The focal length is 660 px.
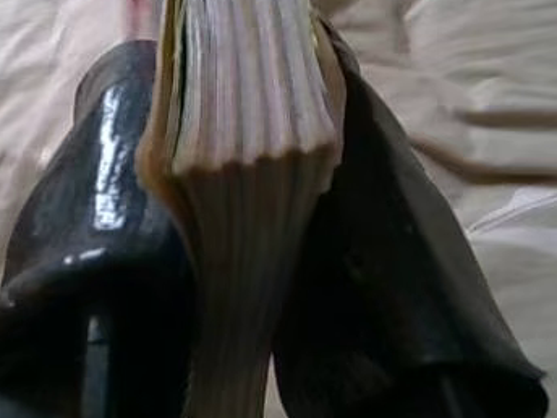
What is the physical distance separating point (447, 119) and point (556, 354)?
14.2 centimetres

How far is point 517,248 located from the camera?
0.316m

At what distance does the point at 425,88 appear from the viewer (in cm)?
39.2

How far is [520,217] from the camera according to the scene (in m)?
0.325

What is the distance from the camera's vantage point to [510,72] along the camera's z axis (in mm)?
379

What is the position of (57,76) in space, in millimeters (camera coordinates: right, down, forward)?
(-178, -105, 494)

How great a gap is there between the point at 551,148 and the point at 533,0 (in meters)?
0.122

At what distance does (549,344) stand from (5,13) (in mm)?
523

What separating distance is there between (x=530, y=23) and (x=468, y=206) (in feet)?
0.451

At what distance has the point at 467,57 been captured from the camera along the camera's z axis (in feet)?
1.306

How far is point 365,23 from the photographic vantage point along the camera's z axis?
440mm

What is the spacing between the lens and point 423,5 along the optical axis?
0.441 metres

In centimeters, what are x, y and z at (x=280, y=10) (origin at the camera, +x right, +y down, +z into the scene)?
(0.0, -2.0, 6.4)

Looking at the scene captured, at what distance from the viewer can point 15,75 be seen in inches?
20.10
